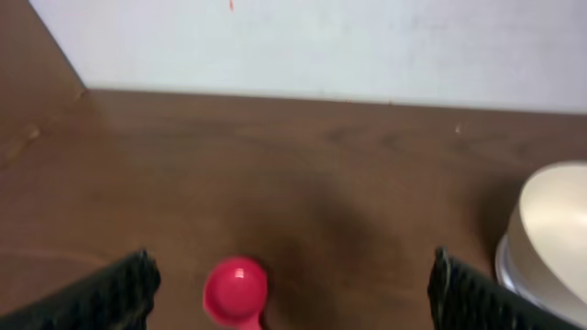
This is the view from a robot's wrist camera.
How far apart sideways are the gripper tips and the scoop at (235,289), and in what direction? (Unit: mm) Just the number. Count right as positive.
-65
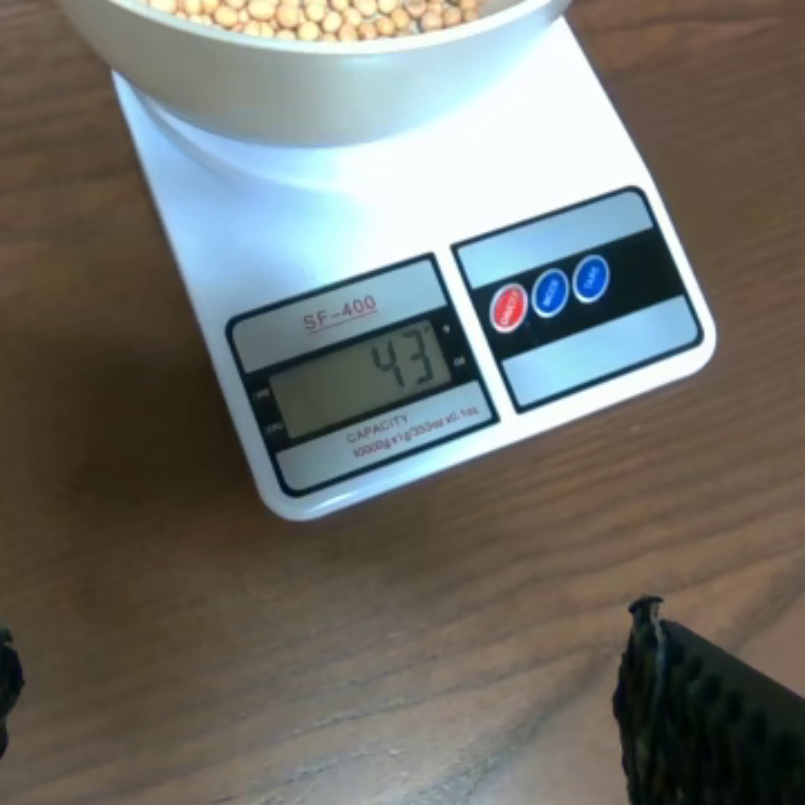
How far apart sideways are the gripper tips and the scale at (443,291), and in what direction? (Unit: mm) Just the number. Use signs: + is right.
+37
